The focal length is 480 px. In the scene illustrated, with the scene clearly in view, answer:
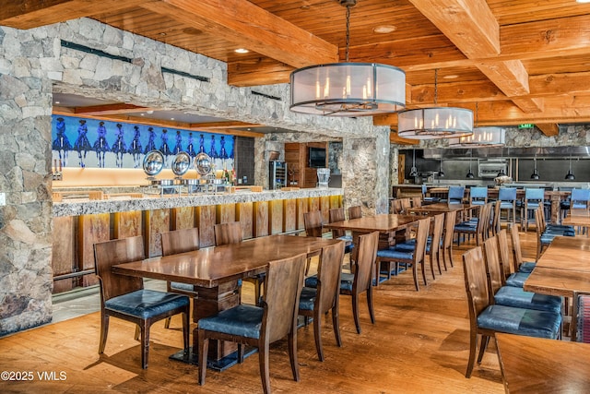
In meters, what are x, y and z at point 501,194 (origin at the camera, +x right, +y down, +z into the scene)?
(5.05, -0.07, 11.70)

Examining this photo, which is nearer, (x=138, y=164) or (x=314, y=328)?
(x=314, y=328)

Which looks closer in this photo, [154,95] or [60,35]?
[60,35]

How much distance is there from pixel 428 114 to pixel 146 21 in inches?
135

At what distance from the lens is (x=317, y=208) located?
1073 cm

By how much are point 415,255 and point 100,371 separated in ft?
11.6

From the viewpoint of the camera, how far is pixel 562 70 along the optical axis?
6820mm

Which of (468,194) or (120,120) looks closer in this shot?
(120,120)

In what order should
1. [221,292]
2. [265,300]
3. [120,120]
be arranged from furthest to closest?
[120,120], [221,292], [265,300]

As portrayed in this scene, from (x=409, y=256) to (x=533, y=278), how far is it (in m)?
2.59

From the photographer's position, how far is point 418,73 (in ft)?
23.2

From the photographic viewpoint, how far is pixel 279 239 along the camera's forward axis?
16.1 feet

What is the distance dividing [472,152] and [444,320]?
38.9 ft

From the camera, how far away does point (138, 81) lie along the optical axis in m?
5.17

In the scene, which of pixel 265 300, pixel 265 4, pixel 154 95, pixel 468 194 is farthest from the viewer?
pixel 468 194

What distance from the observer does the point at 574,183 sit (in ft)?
46.9

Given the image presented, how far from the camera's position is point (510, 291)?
12.4 feet

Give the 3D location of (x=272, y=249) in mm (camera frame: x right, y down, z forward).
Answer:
(-201, 467, 4246)

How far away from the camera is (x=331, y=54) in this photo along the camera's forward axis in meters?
5.37

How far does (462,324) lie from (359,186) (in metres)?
7.02

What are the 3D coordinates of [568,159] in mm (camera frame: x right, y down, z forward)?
(8283, -1145, 14469)

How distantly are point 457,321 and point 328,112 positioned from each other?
7.65 ft

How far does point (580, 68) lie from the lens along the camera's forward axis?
21.9 ft
